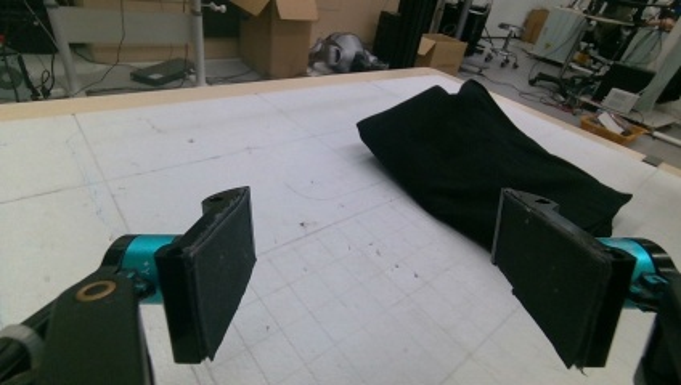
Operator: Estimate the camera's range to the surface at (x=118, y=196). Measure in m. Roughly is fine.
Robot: approximately 0.25 m
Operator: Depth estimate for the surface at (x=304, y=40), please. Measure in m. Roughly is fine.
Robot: approximately 2.30 m
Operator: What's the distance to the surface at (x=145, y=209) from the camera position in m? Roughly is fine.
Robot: approximately 0.25 m
